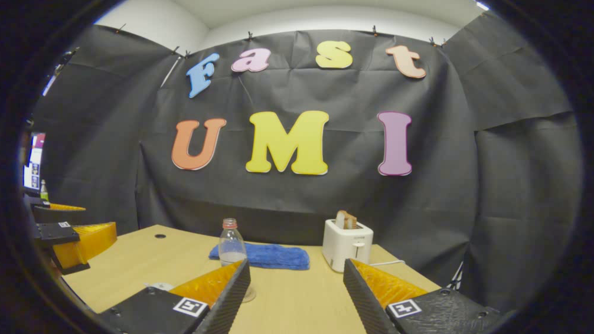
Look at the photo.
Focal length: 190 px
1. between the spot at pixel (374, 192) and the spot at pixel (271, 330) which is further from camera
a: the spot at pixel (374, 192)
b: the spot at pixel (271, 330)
a: the spot at pixel (374, 192)
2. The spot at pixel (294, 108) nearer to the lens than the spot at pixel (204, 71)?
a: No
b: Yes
b: Yes
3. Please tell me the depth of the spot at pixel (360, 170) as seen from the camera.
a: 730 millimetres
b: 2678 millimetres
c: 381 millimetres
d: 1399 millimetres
a: 730 millimetres
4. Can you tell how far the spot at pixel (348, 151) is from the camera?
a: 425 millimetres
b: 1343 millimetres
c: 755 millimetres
c: 755 millimetres
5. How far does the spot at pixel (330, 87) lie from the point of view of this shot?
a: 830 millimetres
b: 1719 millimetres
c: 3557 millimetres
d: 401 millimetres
a: 830 millimetres
